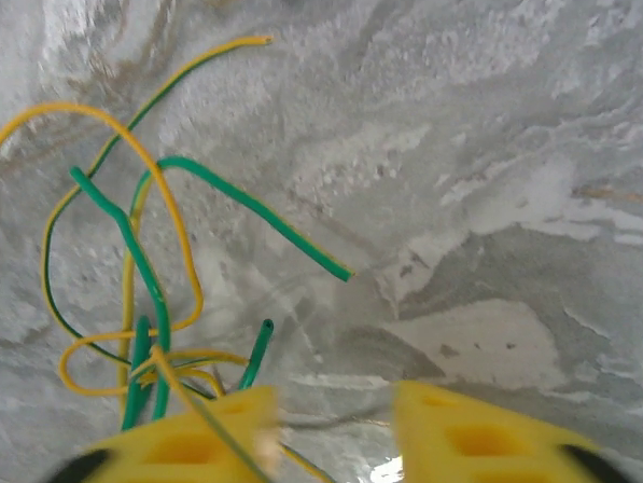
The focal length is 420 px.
| camera depth of point (169, 154) | 116 millimeters |
| depth of point (181, 171) | 115 millimeters |
| depth reading for point (536, 298) | 84 millimeters |
| depth at point (133, 22) | 114 millimeters |
| nearer of point (313, 82) and point (542, 443) | Point (542, 443) |
| straight-line distance point (536, 298) to point (169, 154) | 98 millimeters |
